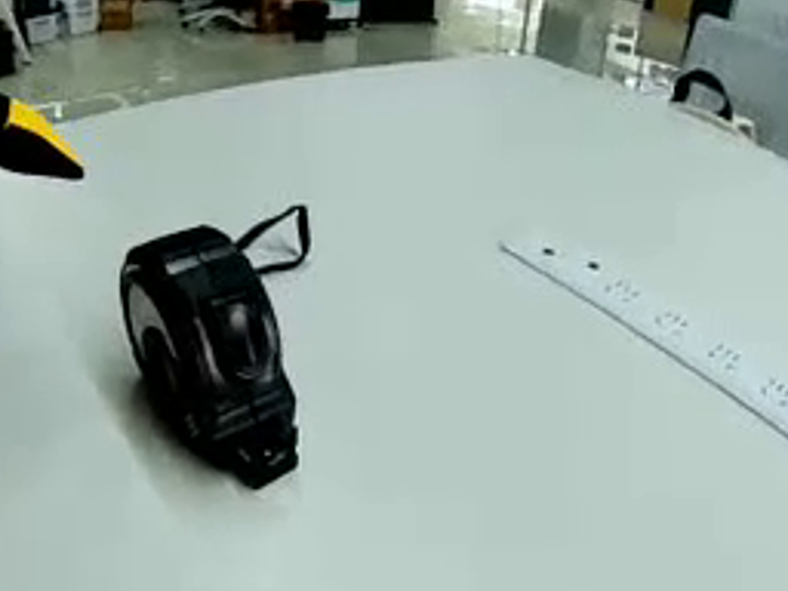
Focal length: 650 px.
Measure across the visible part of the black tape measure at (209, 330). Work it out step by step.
True size ≈ 9.6 cm
Endpoints: (202, 457), (216, 229)
Apparent size = √((216 − 202)² + (457 − 229)²) = 228 px
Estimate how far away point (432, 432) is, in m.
0.30
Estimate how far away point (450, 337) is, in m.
0.36
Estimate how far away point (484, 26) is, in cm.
469.5
